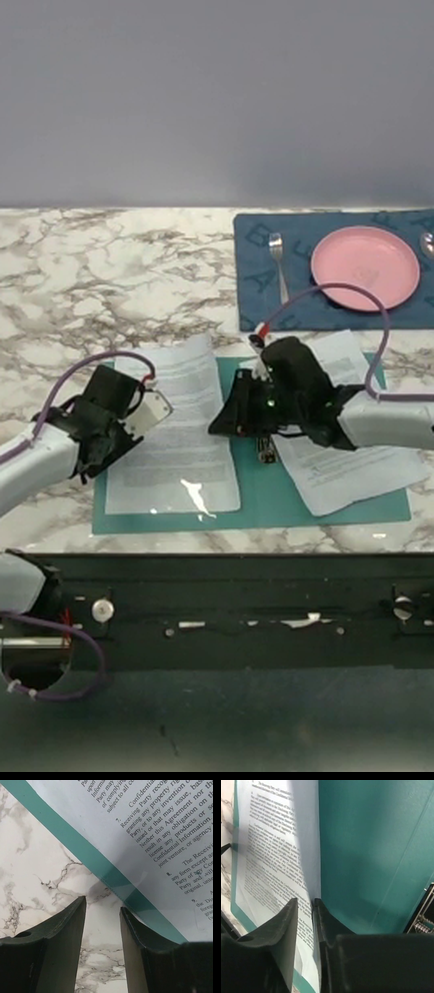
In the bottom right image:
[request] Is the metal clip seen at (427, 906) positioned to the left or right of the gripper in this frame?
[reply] right
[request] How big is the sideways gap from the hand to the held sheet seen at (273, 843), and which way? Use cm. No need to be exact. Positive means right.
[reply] -4
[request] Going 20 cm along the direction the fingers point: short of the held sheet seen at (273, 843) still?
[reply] nope
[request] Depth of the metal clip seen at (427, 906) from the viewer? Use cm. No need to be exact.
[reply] 12
